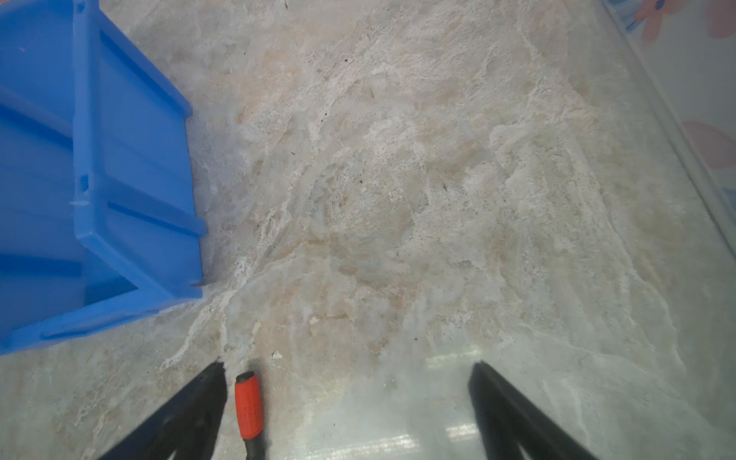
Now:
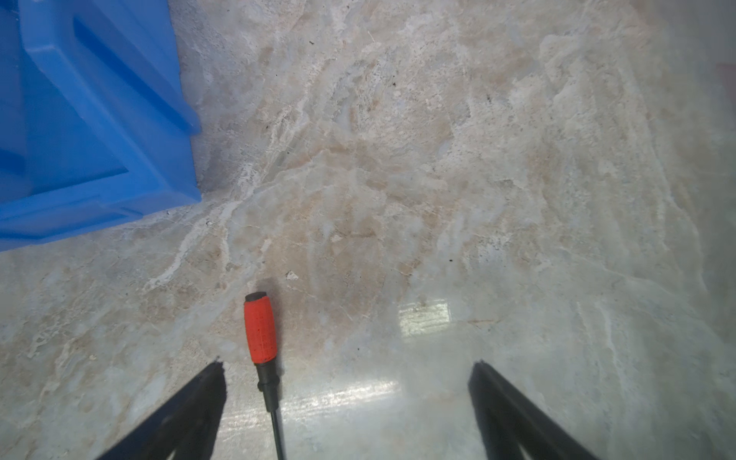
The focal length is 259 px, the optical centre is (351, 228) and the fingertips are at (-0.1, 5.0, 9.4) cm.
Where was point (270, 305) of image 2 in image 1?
[257, 384]
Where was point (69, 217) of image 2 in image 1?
[105, 320]
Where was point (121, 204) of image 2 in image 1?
[138, 311]
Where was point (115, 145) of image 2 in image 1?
[131, 277]
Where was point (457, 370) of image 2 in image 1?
[424, 445]
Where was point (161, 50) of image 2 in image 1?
[176, 178]
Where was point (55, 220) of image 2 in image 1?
[96, 323]
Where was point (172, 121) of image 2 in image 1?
[183, 233]
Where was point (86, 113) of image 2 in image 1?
[112, 263]
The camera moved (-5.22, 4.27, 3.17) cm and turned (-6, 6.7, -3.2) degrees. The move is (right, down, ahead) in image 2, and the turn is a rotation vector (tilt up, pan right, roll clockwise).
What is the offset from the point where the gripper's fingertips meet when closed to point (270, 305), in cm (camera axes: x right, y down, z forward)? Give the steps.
Match in image 1: (257, 384)
Lens distortion: small
Corrected for the turn = (257, 384) rotated by (6, -6.7, 3.2) degrees = (219, 350)
Shift in x = 219 − 270 = -51 px
Pixels from centre = 219 − 351 = -132 px
Depth = (focal length × move right − pixels from centre × move ahead) ÷ shift = (259 × (-5.22) − (-132) × 3.17) ÷ (-51) = (-1351.98 − (-418.44)) ÷ (-51) = -933.54 ÷ (-51) = 18.3 cm
Right of the camera ≈ -5.7 cm
Down from the camera ≈ 5.1 cm
From the fingertips = (right, down, depth) − fingertips = (-5.7, 5.1, 18.3) − (-0.1, 5.0, 9.4) = (-5.6, 0.1, 8.9) cm
Would the fingertips close on that exact spot? no
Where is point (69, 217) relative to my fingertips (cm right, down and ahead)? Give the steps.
Match in image 1: (105, 320)
Lens distortion: small, but non-square pixels can throw off triangulation
Estimated depth ≈ 15.6 cm
Right of the camera = (x − centre x) × depth ÷ focal length = (69 − 351) × 15.6 ÷ 259 = -17.0 cm
Down from the camera = (y − centre y) × depth ÷ focal length = (217 − 228) × 15.6 ÷ 259 = -0.7 cm
From the fingertips = (right, down, depth) − fingertips = (-17.0, -0.7, 15.6) − (-0.1, 5.0, 9.4) = (-16.9, -5.7, 6.2) cm
Would the fingertips close on that exact spot? no
